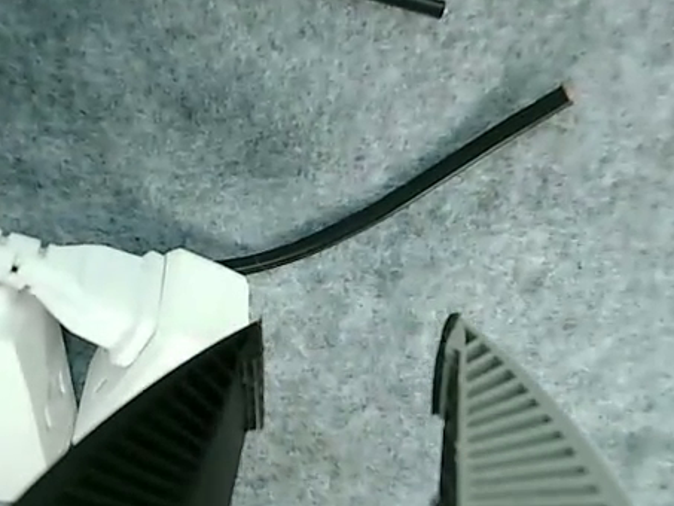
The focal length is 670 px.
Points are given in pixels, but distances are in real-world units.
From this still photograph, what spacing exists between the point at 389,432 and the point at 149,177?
91mm

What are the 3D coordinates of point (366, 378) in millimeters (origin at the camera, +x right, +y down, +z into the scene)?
(7, 32, 171)

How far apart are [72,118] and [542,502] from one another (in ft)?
0.372

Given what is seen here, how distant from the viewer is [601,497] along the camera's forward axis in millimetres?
86

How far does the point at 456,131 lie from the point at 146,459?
3.55 inches

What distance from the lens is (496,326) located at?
16.6 centimetres

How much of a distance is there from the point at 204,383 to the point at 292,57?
0.067m

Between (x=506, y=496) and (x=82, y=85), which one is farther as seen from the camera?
(x=82, y=85)

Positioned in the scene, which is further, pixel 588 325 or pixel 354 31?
pixel 588 325

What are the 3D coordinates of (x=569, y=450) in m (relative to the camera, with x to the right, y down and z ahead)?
(0.032, 0.027, 0.095)

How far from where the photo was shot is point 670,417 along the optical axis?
0.181m

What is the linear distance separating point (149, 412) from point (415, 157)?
77 mm

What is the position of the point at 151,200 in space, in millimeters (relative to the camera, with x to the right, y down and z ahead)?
(-41, -12, 147)

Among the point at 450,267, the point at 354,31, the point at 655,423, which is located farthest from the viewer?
the point at 655,423

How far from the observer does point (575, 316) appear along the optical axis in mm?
165

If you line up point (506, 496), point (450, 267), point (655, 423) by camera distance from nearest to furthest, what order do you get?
point (506, 496)
point (450, 267)
point (655, 423)

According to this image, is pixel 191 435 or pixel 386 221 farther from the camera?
pixel 386 221

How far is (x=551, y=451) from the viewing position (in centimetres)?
9.4

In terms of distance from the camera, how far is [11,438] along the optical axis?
0.139 m

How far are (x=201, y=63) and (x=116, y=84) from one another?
0.060 ft

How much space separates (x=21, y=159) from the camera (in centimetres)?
14.2

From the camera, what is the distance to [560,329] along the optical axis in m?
0.167

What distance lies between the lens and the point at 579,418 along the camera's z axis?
180 mm
